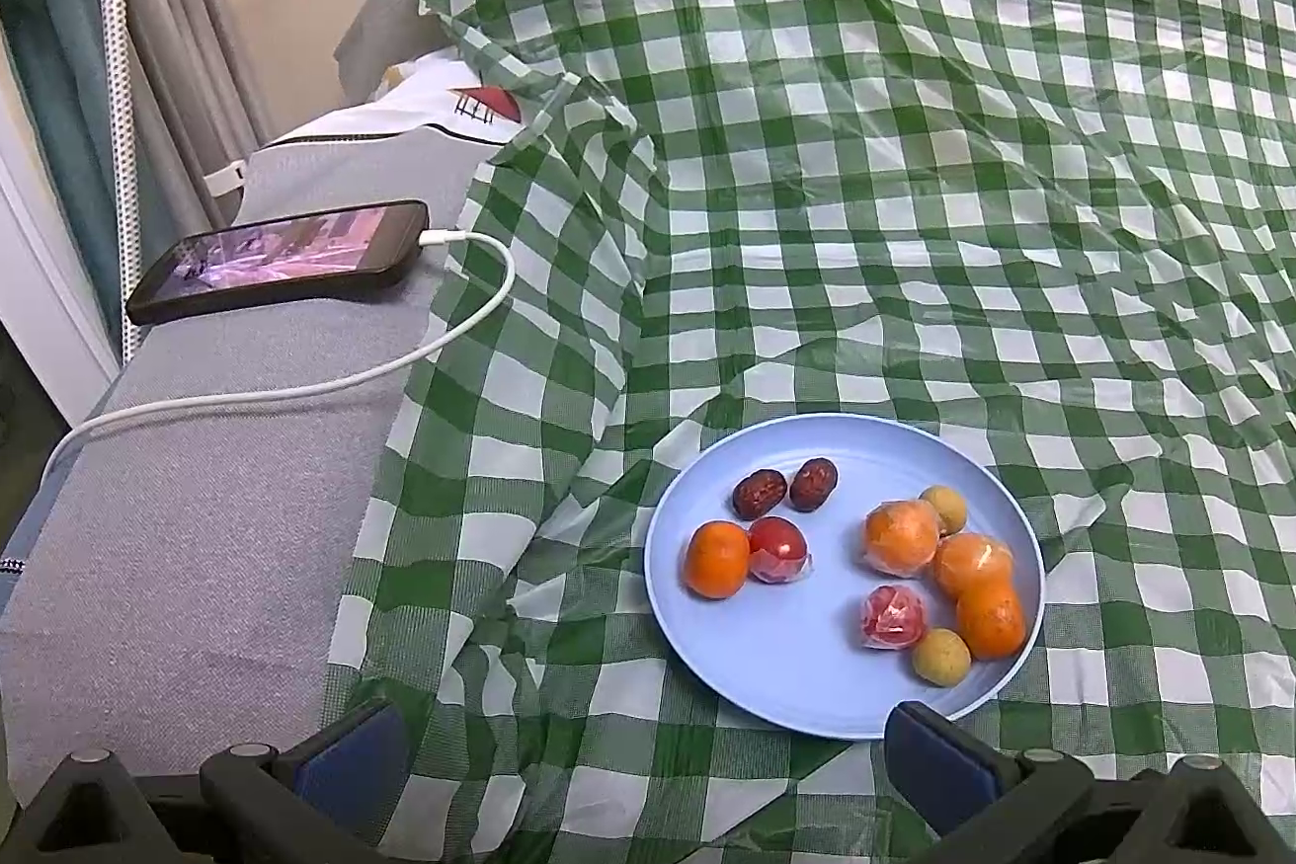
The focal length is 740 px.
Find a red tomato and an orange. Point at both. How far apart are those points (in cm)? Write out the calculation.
Red tomato: at (779, 553), depth ≈ 34.8 cm
Orange: at (719, 549), depth ≈ 34.3 cm
Difference in the image plane ≈ 3.0 cm
Depth difference = 34.8 − 34.3 = 0.5 cm
Straight-line distance = √(difference in the image plane² + depth difference²) = √(3.0² + 0.5²) = 3.0 cm
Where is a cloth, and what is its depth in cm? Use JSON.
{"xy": [1081, 175], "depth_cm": 51.4}
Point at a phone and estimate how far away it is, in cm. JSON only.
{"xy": [352, 250], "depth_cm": 31.3}
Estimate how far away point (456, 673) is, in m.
0.243
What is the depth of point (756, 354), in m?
0.484
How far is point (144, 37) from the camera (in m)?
0.492
